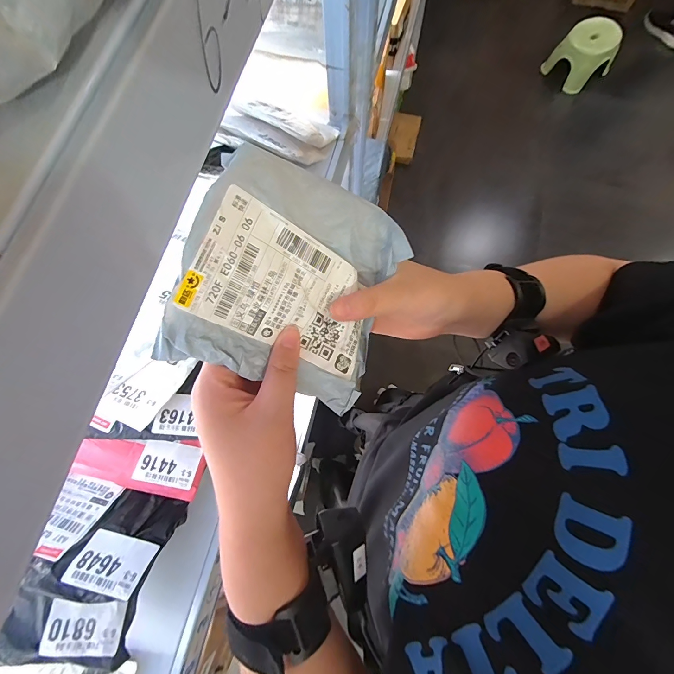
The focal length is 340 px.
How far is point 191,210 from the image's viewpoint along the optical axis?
371mm

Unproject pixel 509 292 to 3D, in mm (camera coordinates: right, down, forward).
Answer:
(152, -39, 296)

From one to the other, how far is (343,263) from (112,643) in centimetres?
34.9

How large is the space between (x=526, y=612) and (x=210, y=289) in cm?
23.7

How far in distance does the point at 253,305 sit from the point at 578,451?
213mm

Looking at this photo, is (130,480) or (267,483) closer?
(267,483)

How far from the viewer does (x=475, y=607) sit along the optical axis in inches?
7.18

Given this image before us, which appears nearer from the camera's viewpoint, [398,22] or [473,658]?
[473,658]

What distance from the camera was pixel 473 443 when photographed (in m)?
0.244

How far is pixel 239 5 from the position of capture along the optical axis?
16.3cm

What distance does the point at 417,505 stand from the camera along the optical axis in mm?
266

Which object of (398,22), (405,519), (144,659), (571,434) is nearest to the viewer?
(571,434)

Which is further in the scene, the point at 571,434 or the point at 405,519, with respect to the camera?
the point at 405,519

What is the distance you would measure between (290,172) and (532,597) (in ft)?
0.892

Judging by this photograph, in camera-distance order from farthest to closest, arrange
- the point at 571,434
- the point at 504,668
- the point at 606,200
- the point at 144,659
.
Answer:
the point at 606,200
the point at 144,659
the point at 571,434
the point at 504,668

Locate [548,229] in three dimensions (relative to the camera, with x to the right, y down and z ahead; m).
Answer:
(1.039, -0.527, 1.651)

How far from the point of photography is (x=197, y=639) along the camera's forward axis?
0.352m

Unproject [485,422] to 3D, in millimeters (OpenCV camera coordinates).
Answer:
(108, 62, 245)

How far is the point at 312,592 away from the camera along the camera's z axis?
0.225 metres

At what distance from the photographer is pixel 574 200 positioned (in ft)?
5.503

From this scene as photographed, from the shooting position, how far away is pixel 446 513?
0.228 m

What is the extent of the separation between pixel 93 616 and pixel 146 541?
0.224ft

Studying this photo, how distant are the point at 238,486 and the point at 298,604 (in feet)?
0.291
